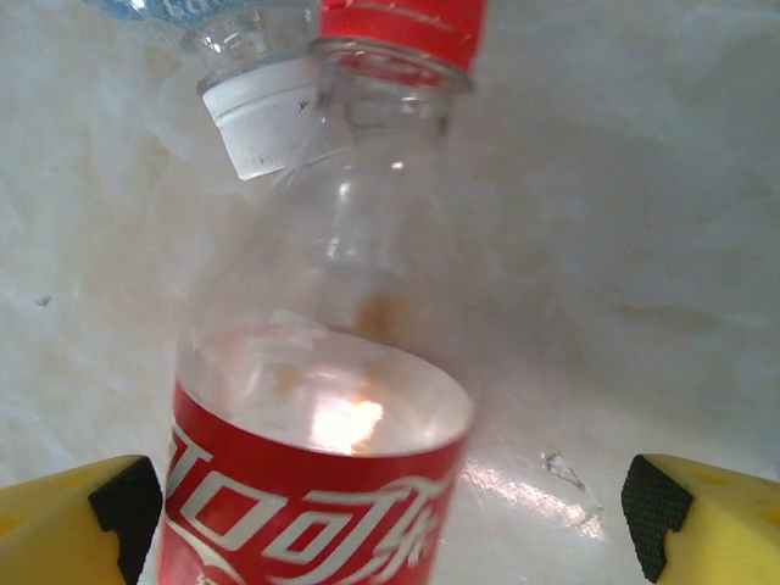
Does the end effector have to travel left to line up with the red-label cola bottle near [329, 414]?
Yes
